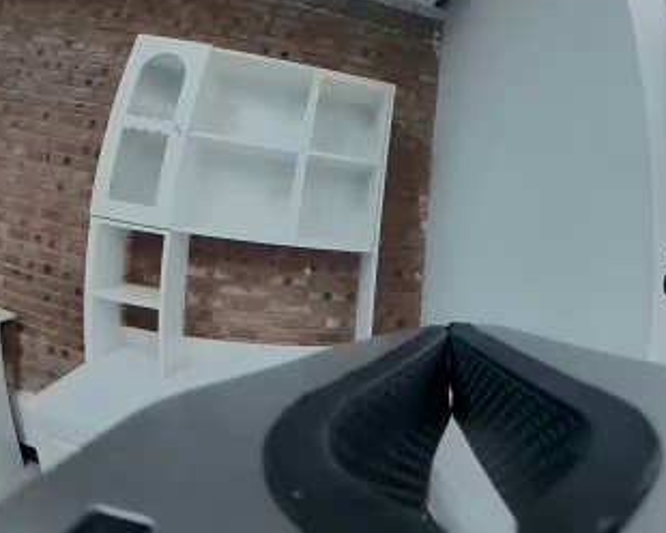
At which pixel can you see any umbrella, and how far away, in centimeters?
I don't see any umbrella in this image.
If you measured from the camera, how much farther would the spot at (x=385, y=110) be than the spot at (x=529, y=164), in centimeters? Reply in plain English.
That's about 38.6 centimetres.
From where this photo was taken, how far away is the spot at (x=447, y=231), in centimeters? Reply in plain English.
Looks like 126.4 centimetres.
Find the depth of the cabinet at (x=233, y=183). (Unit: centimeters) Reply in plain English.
133.1 centimetres.
